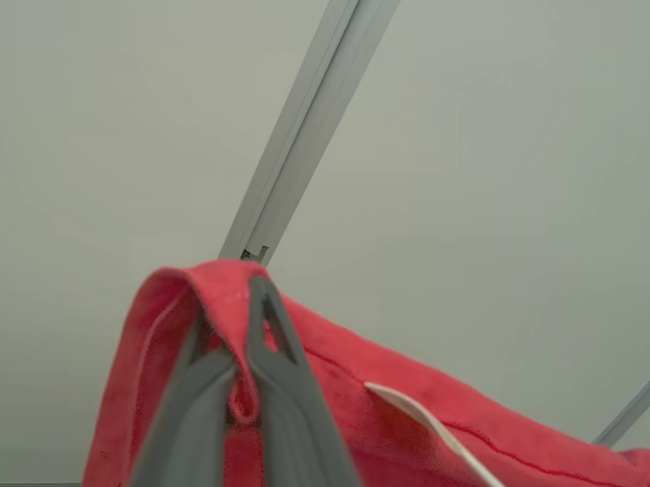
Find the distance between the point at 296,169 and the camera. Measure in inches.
It's 20.5 in away.
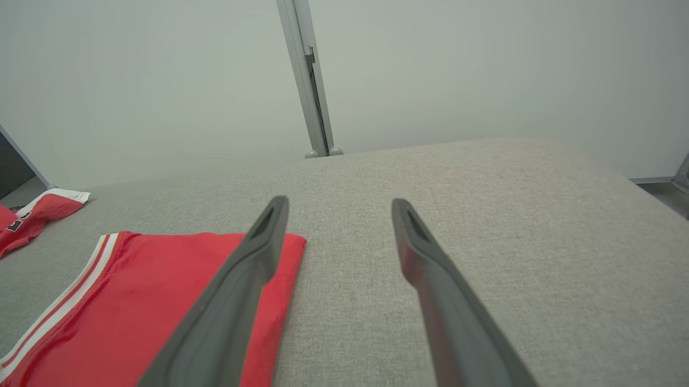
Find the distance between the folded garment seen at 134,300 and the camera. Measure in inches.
It's 8.5 in away.
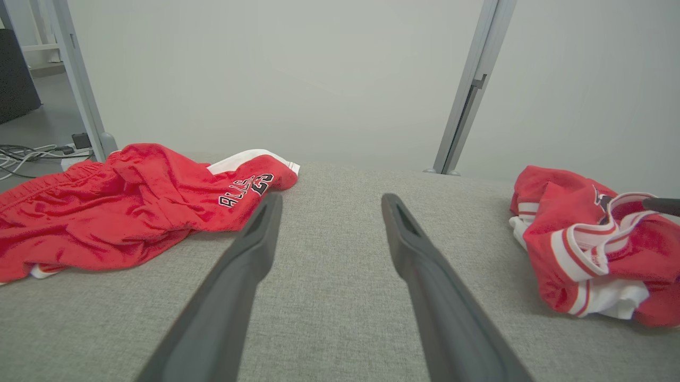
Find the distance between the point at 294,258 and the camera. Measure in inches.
It's 9.4 in away.
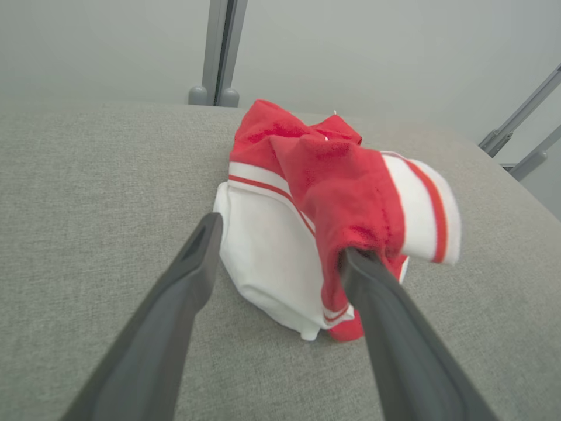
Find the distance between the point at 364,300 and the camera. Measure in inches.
It's 3.0 in away.
